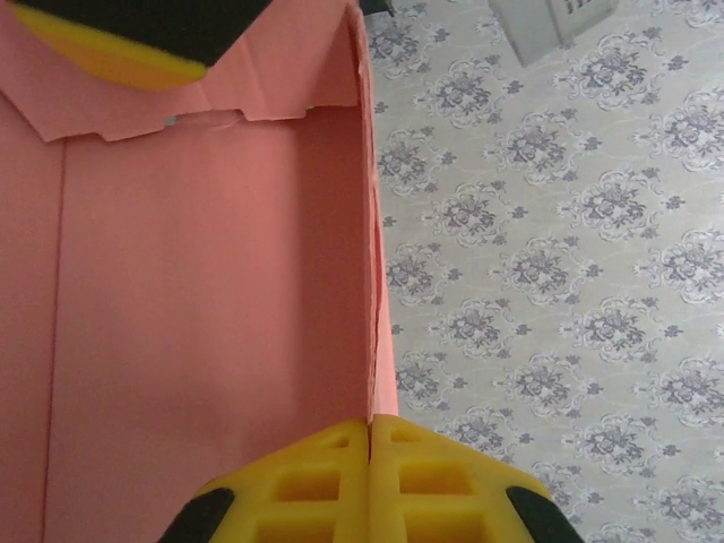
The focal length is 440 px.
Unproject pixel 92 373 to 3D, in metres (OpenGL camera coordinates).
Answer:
(-0.093, -0.035, -0.150)

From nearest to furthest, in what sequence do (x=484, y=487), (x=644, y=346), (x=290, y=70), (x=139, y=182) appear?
(x=484, y=487)
(x=290, y=70)
(x=139, y=182)
(x=644, y=346)

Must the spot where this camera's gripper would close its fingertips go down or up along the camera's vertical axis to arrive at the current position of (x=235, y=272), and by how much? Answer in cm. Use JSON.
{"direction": "up", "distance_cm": 3.5}

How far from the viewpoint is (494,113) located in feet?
1.363

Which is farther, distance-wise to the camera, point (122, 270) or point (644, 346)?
point (644, 346)

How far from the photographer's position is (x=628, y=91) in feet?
1.249

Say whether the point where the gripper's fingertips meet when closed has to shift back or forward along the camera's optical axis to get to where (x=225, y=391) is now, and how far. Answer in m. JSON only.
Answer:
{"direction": "forward", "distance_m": 0.048}

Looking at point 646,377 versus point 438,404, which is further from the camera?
point 438,404

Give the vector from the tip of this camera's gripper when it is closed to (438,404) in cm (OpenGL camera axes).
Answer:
(8.0, -10.7, -38.2)

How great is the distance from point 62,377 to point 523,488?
155 millimetres

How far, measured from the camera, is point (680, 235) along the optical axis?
15.20 inches

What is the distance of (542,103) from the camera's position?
0.402m

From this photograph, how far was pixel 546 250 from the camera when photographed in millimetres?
421

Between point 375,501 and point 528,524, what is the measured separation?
2.0 cm

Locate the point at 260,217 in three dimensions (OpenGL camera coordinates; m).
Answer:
(-0.033, 0.018, -0.143)

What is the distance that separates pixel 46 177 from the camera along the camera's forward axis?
0.476ft

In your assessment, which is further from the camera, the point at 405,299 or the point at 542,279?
the point at 405,299

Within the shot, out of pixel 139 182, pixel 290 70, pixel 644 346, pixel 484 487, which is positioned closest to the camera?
pixel 484 487

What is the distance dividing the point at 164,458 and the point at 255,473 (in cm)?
9.3

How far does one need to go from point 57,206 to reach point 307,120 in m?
0.091

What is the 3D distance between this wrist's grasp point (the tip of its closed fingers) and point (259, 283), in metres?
0.068

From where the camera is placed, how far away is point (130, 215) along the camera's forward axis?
14.8cm

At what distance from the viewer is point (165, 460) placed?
14.3 centimetres

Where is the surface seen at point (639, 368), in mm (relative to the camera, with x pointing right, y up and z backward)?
(260, -91, -412)

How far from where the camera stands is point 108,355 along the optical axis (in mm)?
150

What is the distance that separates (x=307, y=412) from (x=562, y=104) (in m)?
0.382

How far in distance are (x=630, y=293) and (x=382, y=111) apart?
0.294 metres
